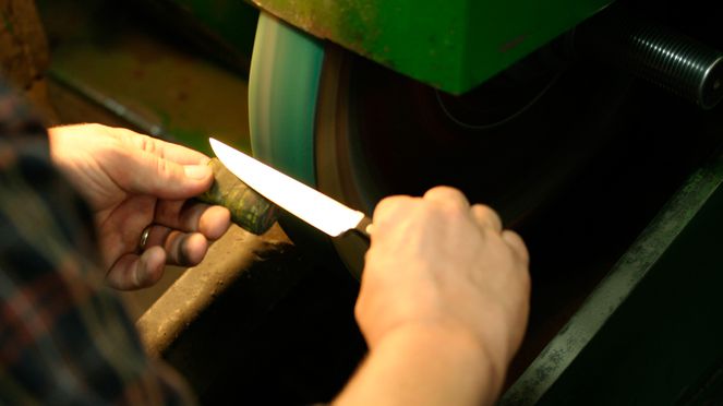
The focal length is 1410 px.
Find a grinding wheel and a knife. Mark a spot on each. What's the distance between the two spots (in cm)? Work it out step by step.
Grinding wheel: pixel (423, 128), depth ≈ 112.9 cm
Knife: pixel (293, 194), depth ≈ 92.8 cm
Offset in the image plane ≈ 10.9 cm
Depth offset = 112.9 − 92.8 = 20.1 cm
Total distance = √(offset in the image plane² + depth offset²) = √(10.9² + 20.1²) = 22.9 cm
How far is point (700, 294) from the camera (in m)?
1.094
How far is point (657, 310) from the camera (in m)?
1.043
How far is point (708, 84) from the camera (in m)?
1.019
